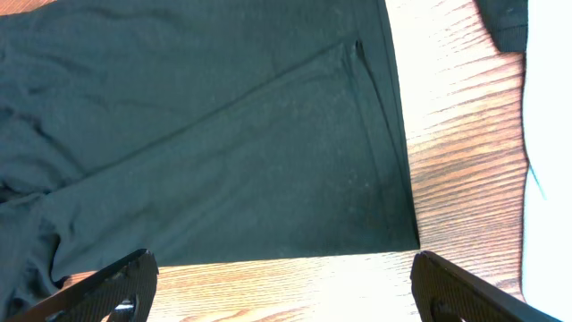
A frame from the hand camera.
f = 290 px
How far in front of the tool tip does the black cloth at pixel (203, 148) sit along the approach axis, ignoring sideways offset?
Something like 7.9 inches.
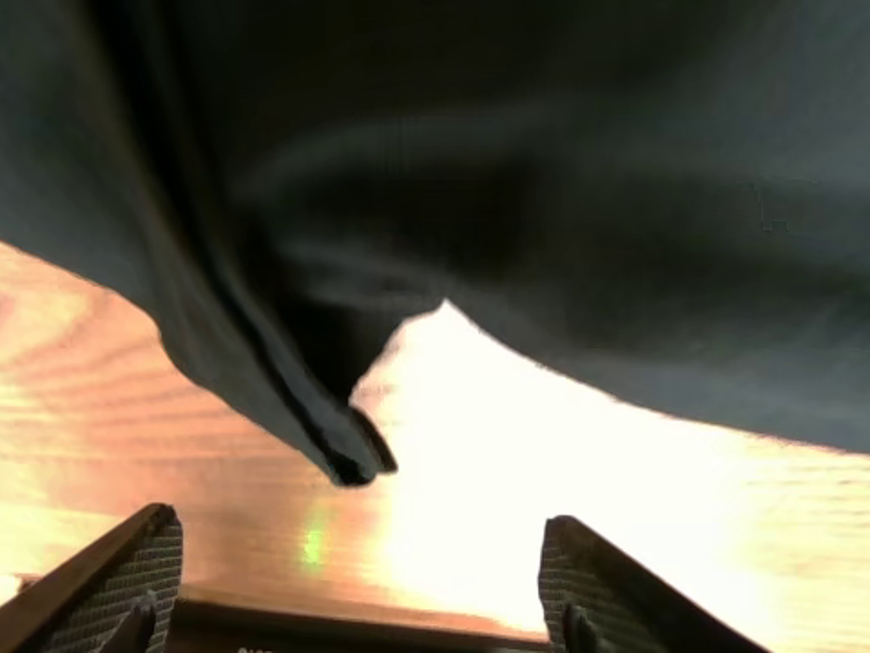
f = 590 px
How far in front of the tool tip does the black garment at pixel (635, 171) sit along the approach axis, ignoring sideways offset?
Something like 1.7 inches.
